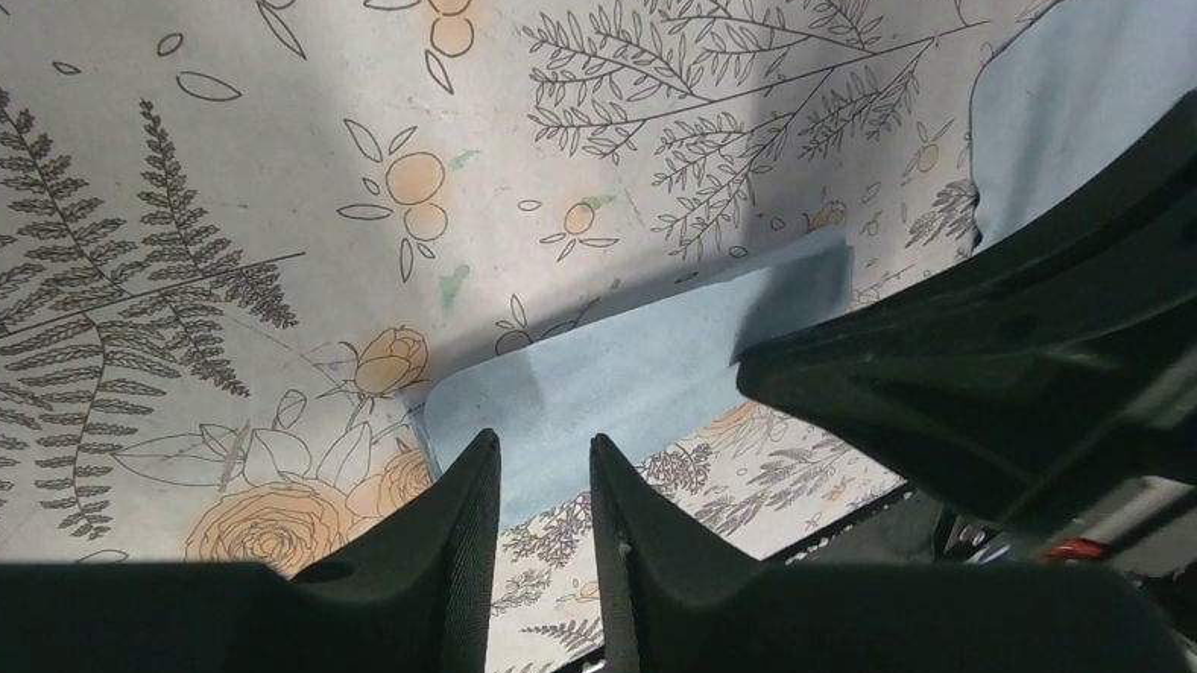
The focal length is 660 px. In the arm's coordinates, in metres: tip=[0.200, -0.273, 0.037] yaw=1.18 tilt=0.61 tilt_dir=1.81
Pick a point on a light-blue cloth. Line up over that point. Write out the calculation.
Light-blue cloth: at (631, 377)
Going straight down, the gripper lands at: (497, 387)
Gap right in the image: about 0.041 m
Gap up in the image: about -0.008 m
Image right, in the arm's axes = (cos(yaw), sin(yaw)) = (cos(1.18), sin(1.18)) = (0.381, 0.925)
Image up, in the arm's axes = (-sin(yaw), cos(yaw)) = (-0.925, 0.381)
Move = gap right * image right + gap up * image up = 0.041 * (0.381, 0.925) + (-0.008) * (-0.925, 0.381) = (0.023, 0.035) m
New position = tip + move = (0.200, -0.273) + (0.023, 0.035) = (0.223, -0.238) m
Length of the move = sqrt(0.023^2 + 0.035^2) = 0.042 m
Already lined up (within 0.02 m)? 0.042 >= 0.02, so no
